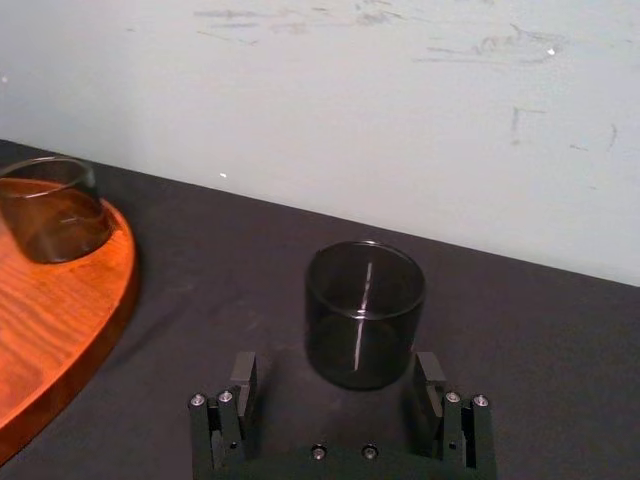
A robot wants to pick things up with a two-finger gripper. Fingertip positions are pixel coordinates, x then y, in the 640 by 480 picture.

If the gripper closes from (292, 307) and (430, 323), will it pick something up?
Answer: Yes

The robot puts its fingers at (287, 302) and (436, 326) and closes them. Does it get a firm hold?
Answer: Yes

